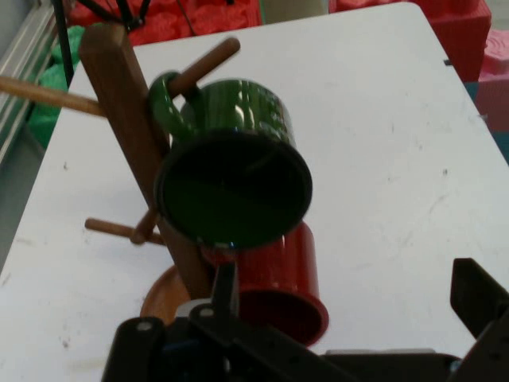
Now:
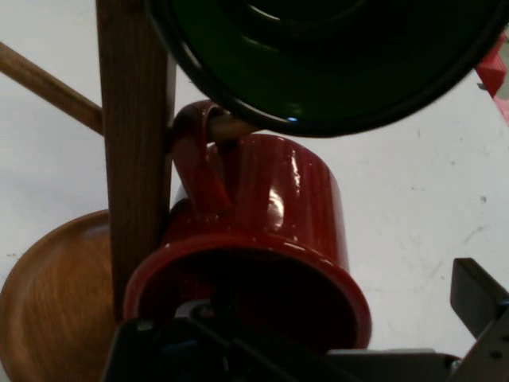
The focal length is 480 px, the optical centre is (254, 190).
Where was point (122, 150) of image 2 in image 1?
[179, 253]
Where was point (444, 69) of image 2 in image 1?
[295, 212]
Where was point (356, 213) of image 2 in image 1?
[348, 211]
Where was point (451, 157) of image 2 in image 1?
[419, 141]
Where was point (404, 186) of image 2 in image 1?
[382, 178]
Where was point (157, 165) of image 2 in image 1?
[198, 255]
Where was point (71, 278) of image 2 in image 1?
[174, 307]
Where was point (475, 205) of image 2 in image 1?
[438, 179]
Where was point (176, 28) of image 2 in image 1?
[183, 227]
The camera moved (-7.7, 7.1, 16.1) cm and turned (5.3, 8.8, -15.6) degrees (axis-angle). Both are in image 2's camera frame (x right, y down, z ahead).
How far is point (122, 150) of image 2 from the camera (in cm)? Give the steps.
Match in image 1: (179, 253)
Lens distortion: small
With the camera's turn undone = (179, 253) rotated by (-5.3, -8.8, 15.6) degrees = (79, 268)
Parallax in y = 268 - 150 = 118 px
Pixels from centre = 268 - 190 = 78 px
Depth = (focal length * move down - pixels from centre * move ahead) / parallax = (480 * 7.1 - 78 * 16.1) / 118 = (3408 - 1255.8) / 118 = 2152.2 / 118 = 18.2 cm
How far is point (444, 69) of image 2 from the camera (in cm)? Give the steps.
Match in image 1: (295, 212)
Lens distortion: small
With the camera's turn undone = (295, 212) rotated by (-5.3, -8.8, 15.6) degrees = (208, 257)
Parallax in x = 208 - 444 = -236 px
Pixels from centre = 208 - 254 = -46 px
Depth = (focal length * move right - pixels from centre * move ahead) / parallax = (480 * (-7.7) - (-46) * 16.1) / (-236) = (-3696 - (-740.6)) / (-236) = -2955.4 / (-236) = 12.5 cm
